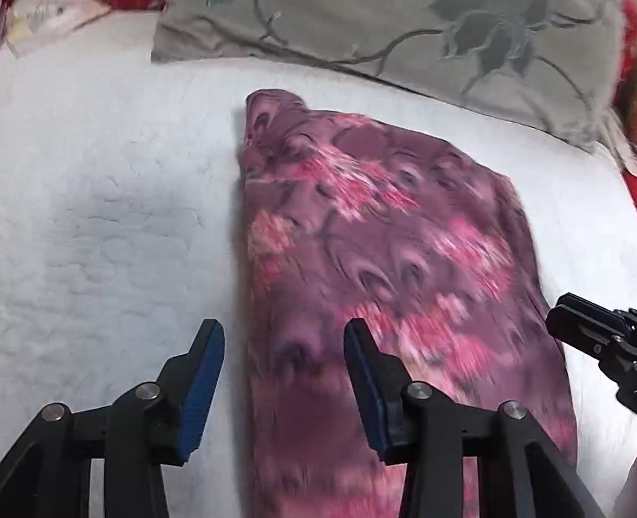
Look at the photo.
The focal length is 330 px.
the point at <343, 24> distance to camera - 257mm
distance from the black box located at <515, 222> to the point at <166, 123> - Can't see any black box
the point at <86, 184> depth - 178mm
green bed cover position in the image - Can't see any green bed cover
